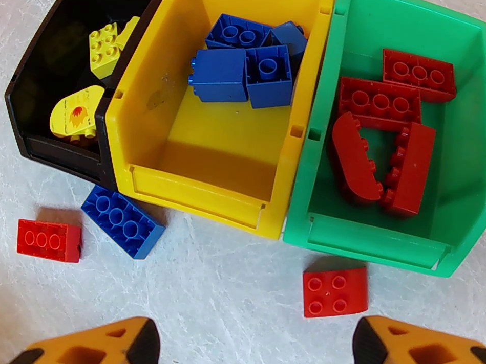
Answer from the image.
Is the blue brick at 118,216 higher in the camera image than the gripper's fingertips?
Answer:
Yes.
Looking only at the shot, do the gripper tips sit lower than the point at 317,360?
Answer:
No.
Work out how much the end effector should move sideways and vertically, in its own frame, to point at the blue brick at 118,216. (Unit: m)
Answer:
The sideways and vertical offset from the gripper's axis to the blue brick at 118,216 is 0.101 meters to the left and 0.072 meters down.
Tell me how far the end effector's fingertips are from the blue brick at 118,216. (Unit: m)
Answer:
About 0.188 meters.
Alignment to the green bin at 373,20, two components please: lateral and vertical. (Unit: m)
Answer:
The move is 0.092 meters to the right and 0.068 meters up.
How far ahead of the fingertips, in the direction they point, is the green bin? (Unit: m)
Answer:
0.192 meters forward.
